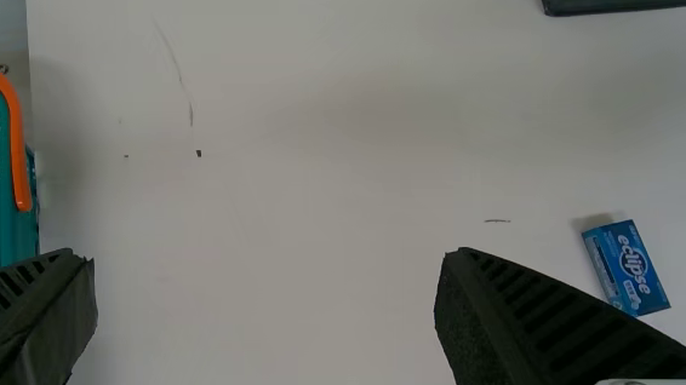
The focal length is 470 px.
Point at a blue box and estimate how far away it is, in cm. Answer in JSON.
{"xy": [630, 282], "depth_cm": 37.2}
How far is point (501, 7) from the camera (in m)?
0.462
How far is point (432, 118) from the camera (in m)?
0.422
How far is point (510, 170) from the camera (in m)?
0.414
